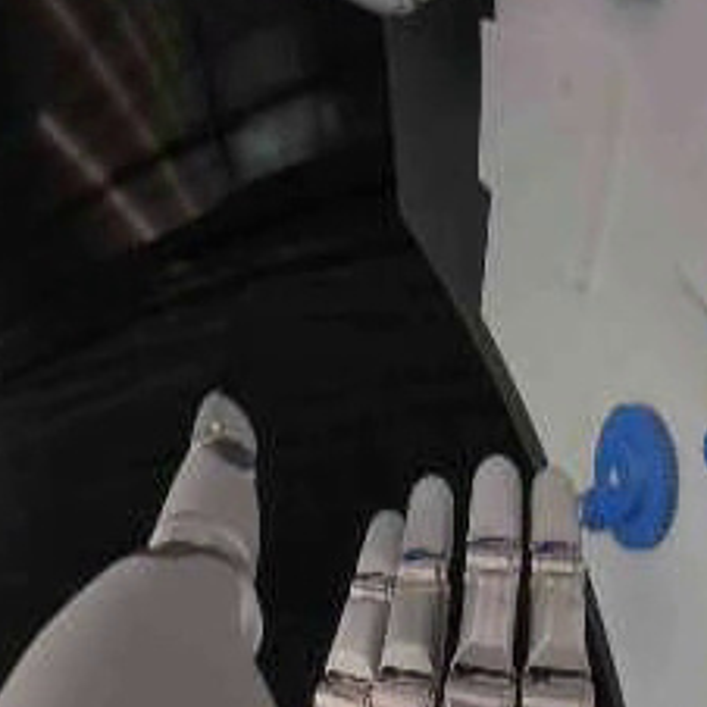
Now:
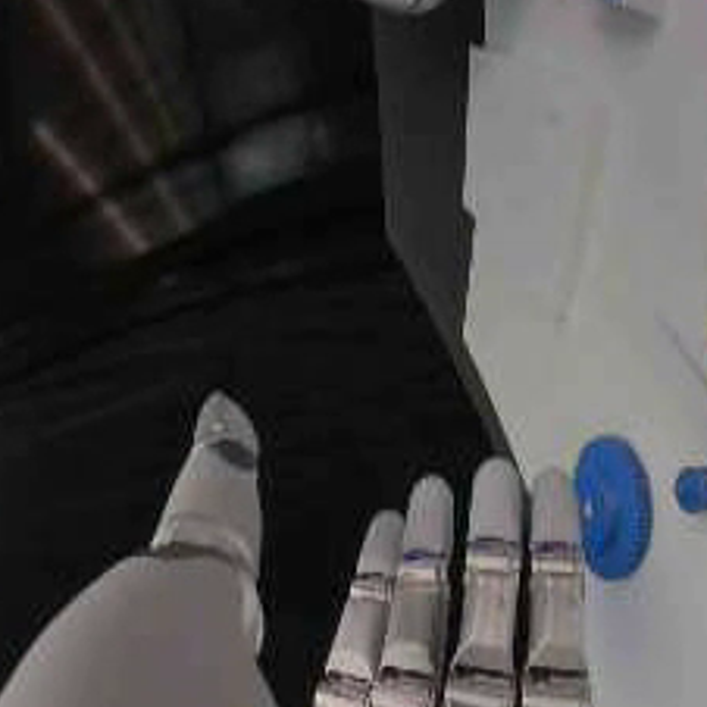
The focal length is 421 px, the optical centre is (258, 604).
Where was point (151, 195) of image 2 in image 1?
[159, 181]
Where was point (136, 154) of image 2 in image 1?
[142, 142]
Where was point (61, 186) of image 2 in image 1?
[67, 176]
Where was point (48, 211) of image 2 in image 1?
[56, 202]
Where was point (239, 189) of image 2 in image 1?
[248, 172]
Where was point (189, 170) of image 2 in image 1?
[196, 155]
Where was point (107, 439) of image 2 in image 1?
[122, 427]
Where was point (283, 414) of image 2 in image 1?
[298, 397]
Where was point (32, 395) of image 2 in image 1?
[46, 386]
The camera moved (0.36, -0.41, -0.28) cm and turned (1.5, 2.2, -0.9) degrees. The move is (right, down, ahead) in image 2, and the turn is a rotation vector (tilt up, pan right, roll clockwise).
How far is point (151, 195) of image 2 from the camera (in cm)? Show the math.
Same point in image 1: (159, 181)
Lens distortion: too large to triangulate
Depth ≈ 100.5 cm
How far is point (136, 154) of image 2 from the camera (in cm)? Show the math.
Same point in image 1: (142, 142)
Lens distortion: too large to triangulate
Depth ≈ 91.1 cm
